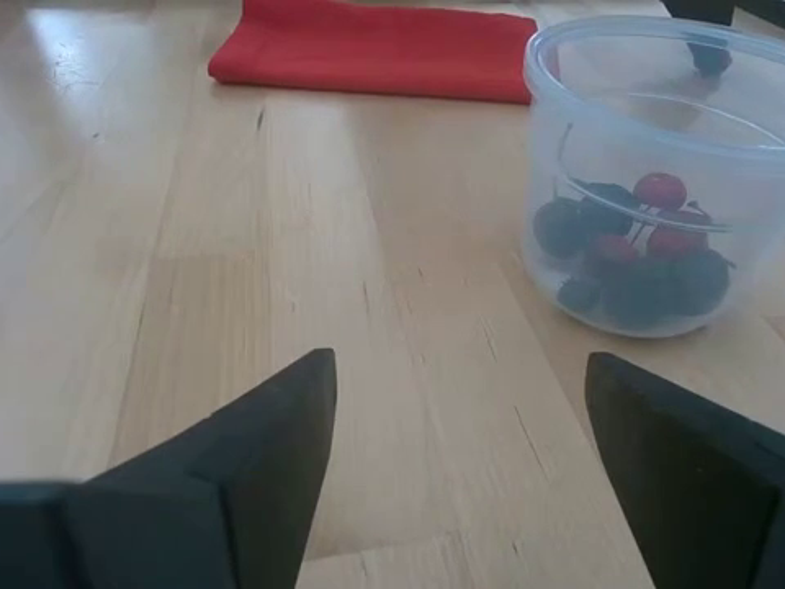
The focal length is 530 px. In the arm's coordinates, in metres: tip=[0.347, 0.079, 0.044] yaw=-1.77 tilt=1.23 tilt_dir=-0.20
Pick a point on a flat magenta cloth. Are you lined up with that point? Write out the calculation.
Flat magenta cloth: at (370, 46)
Where the gripper would land if it went straight down: (456, 525)
Offset right in the image: about -0.047 m
Offset up in the image: about 0.336 m
Image right, in the arm's axes = (cos(yaw), sin(yaw)) = (cos(-1.77), sin(-1.77)) = (-0.198, -0.980)
Image up, in the arm's axes = (-sin(yaw), cos(yaw)) = (0.980, -0.198)
Move = offset right * image right + offset up * image up = -0.047 * (-0.198, -0.980) + 0.336 * (0.980, -0.198) = (0.339, -0.020) m
New position = tip + move = (0.347, 0.079) + (0.339, -0.020) = (0.686, 0.059) m
Distance to move = sqrt(0.339^2 + (-0.020)^2) = 0.340 m
Lined up (within 0.02 m)? 0.340 >= 0.02, so no
